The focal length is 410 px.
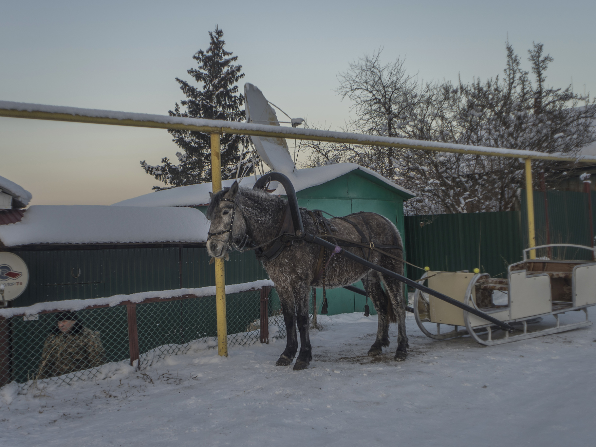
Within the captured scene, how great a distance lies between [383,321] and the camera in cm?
542

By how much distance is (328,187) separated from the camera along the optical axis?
29.8 feet

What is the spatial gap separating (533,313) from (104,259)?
5951 millimetres

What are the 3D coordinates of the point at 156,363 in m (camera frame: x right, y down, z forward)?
(-1.65, 1.64, 4.78)

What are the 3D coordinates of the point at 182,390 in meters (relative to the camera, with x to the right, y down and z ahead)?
(-1.09, 1.58, 3.88)

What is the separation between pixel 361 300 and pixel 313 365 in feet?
17.2

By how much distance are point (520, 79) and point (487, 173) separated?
3244mm

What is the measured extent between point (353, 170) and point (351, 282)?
4.79m

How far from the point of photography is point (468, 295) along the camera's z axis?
5081 mm

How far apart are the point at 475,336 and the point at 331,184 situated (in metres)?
4.85

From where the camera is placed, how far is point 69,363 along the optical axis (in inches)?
190

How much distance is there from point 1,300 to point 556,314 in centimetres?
731

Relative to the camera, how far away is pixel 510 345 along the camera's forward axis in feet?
17.6

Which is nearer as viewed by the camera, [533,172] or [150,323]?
[150,323]

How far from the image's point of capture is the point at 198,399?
3635mm

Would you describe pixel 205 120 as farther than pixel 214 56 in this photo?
No

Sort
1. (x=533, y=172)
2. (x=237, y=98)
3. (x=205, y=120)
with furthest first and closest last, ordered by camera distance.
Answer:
(x=237, y=98)
(x=533, y=172)
(x=205, y=120)

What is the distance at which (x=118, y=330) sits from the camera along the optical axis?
19.0 feet

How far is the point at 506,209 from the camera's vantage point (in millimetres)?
11786

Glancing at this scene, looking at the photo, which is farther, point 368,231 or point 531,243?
point 531,243

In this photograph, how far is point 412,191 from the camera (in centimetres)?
1334

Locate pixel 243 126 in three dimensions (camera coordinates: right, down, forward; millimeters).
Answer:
(-630, -1114, 4717)

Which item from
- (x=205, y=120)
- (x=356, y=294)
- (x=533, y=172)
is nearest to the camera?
(x=205, y=120)
